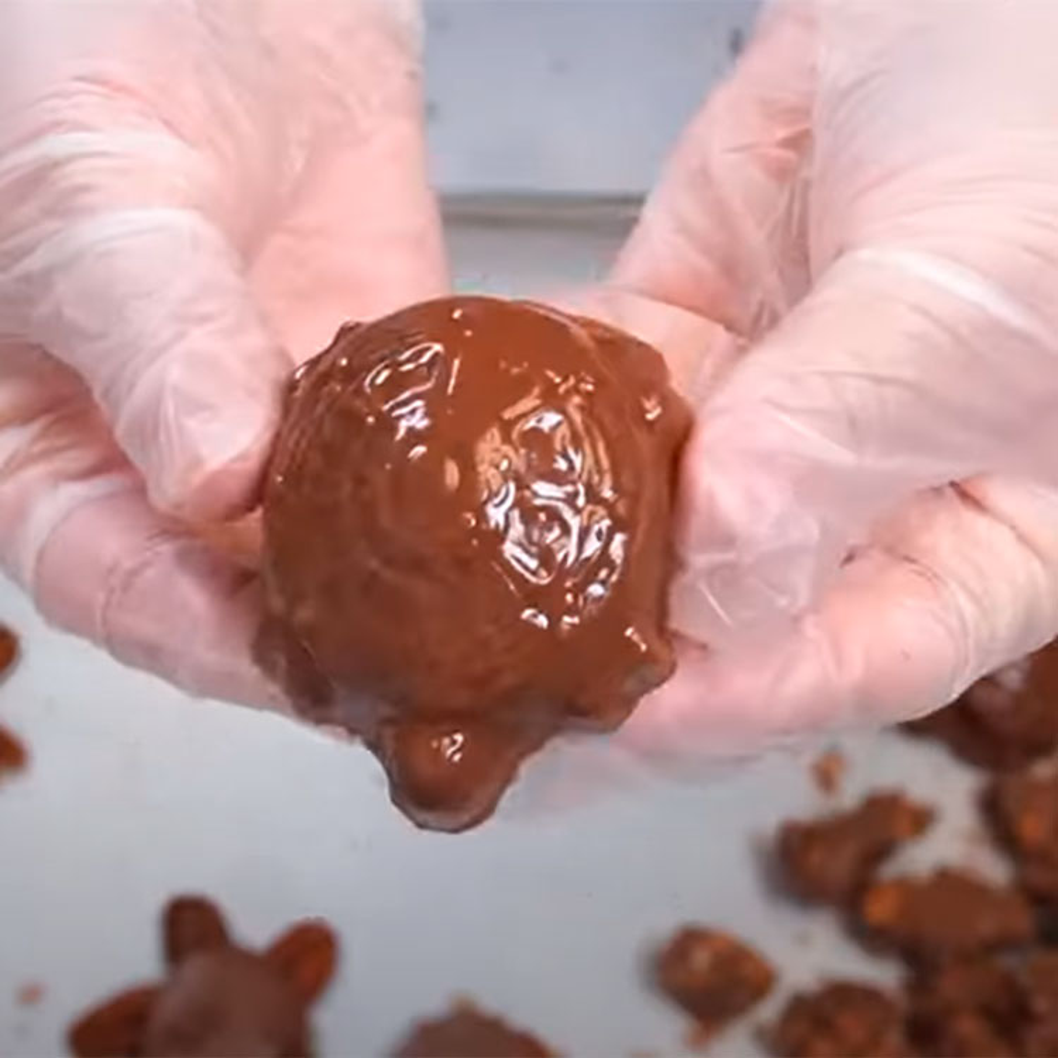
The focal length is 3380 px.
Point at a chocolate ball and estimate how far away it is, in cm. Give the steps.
Position in the image: (473, 539)
Edges: (418, 823), (515, 302)
Size in the image = sqrt((515 - 418)^2 + (823 - 302)^2) = 530 px
True size ≈ 8.0 cm
Distance from the camera = focal length * true size / size in the image = 3380 * 8.0 / 530 = 51.0 cm
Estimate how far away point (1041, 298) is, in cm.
56.4
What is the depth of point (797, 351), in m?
0.548
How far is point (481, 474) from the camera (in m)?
0.505
